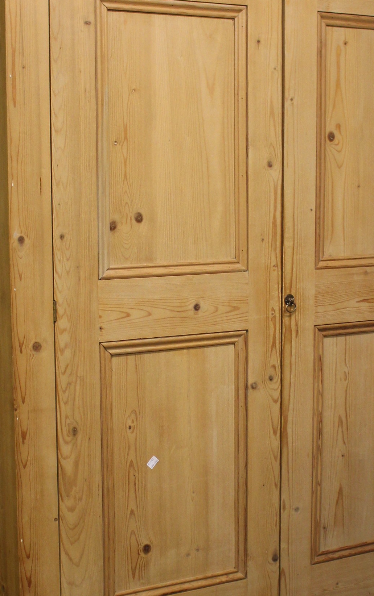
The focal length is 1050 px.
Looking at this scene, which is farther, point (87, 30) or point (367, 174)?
point (367, 174)

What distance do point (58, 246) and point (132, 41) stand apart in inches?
19.0

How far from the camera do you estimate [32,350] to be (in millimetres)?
2270

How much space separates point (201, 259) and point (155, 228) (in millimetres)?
139

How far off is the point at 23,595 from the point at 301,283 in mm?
998

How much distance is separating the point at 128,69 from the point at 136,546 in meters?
1.09

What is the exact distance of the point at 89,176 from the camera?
2.30 metres

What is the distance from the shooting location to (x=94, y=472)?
2.37 meters

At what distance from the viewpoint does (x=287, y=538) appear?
2635 millimetres

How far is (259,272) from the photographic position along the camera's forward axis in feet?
8.33

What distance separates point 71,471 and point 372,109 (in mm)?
1181

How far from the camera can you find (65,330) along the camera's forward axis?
230cm

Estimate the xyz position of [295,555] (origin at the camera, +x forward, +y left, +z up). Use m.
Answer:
(2.65, -0.28, -0.66)

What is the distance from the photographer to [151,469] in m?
2.44

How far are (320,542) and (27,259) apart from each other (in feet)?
3.58

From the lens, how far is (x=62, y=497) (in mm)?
2331

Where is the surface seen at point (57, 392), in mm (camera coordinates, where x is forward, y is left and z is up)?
(2308, 286, -209)

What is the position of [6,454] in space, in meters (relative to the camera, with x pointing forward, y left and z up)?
(2.32, 0.40, -0.35)

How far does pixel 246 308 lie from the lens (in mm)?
2529
